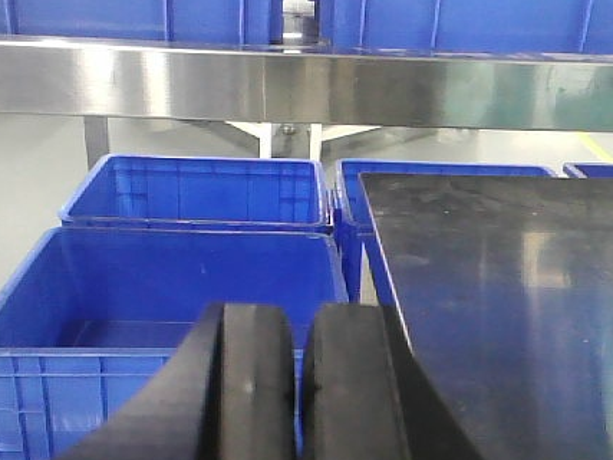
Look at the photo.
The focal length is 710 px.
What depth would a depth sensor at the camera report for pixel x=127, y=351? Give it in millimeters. about 767 mm
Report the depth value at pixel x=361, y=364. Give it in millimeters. about 99 mm
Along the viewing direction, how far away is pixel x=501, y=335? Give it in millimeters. about 407 mm
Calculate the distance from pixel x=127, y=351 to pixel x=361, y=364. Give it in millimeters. about 707 mm
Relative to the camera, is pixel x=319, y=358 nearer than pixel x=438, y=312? yes
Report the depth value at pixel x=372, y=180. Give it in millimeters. about 631 mm
